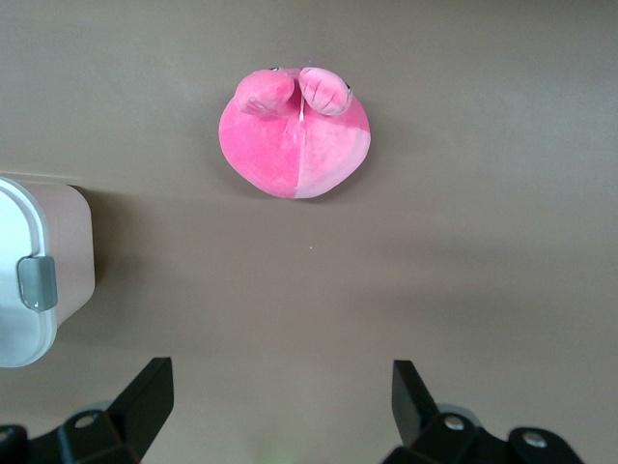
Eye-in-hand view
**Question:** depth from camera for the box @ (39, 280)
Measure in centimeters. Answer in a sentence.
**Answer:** Looking through the camera, the box @ (39, 280) is about 40.6 centimeters away.

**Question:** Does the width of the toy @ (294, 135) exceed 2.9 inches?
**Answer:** yes

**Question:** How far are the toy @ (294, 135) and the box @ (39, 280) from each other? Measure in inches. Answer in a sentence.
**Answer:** distance from the toy @ (294, 135) to the box @ (39, 280) is roughly 12.7 inches

